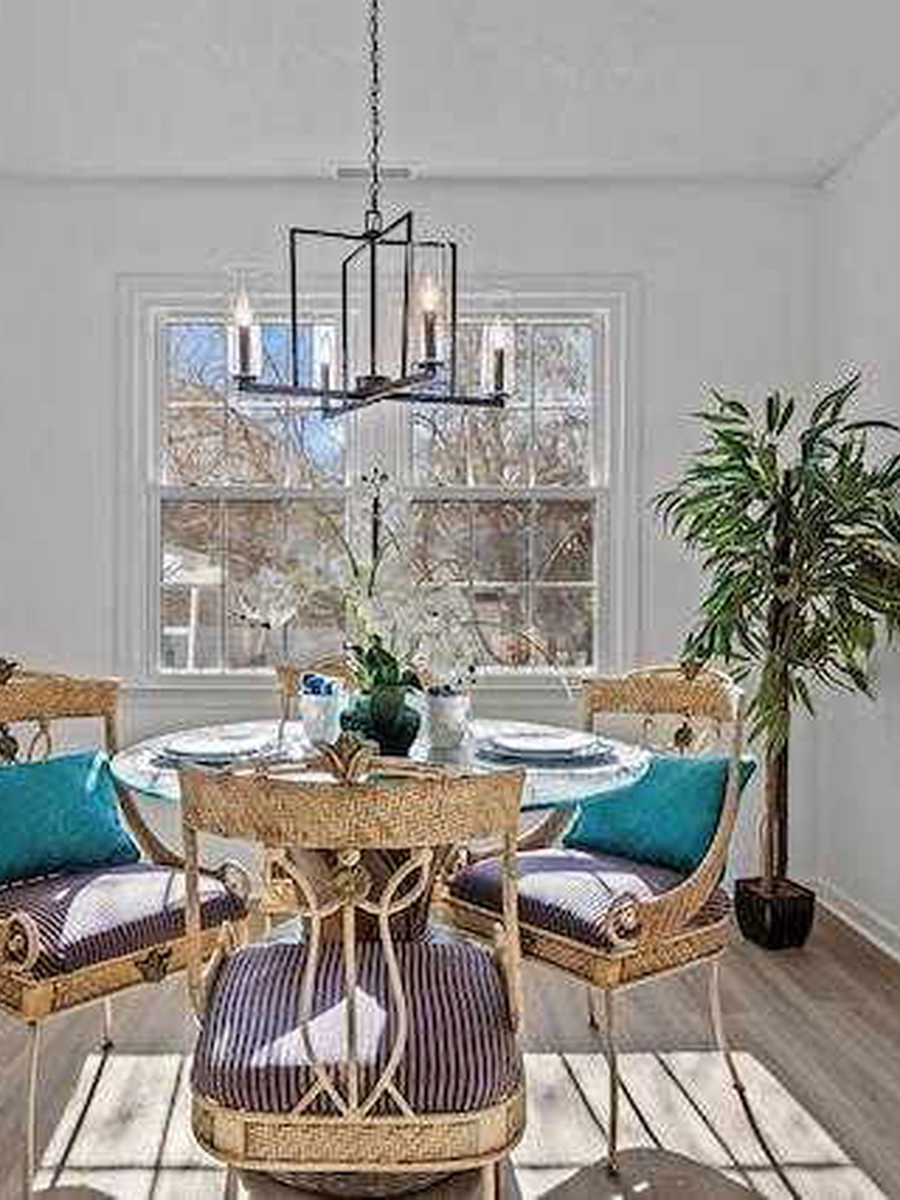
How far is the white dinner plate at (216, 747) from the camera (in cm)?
253.3
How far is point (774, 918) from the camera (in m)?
3.521
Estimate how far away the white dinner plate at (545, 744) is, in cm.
256.8
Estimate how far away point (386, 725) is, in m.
2.357
